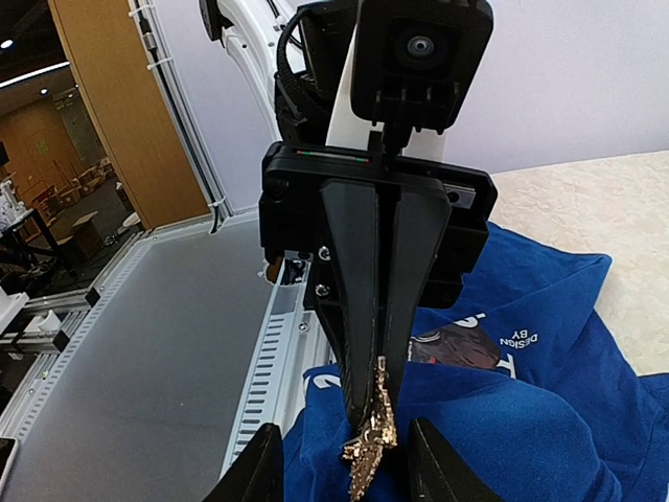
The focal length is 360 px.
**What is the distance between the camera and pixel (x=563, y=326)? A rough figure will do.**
252 mm

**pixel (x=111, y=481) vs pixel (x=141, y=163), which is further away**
pixel (x=141, y=163)

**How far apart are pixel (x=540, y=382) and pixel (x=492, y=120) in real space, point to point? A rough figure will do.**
463 mm

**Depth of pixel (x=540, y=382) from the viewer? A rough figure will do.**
236 mm

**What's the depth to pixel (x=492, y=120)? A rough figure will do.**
544 mm

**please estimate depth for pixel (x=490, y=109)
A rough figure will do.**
534 mm

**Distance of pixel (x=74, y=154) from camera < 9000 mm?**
yep

